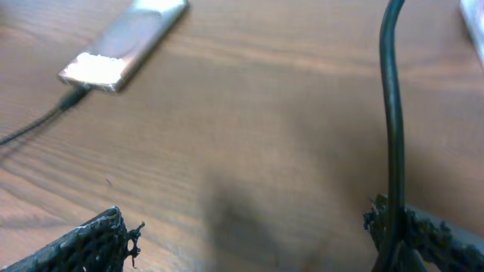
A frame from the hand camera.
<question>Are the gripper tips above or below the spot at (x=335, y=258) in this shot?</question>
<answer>Above.</answer>
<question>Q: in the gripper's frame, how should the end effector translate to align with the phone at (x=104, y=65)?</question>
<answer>Left 14.0 cm, up 3.2 cm.</answer>
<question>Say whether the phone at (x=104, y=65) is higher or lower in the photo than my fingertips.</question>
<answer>Higher.</answer>
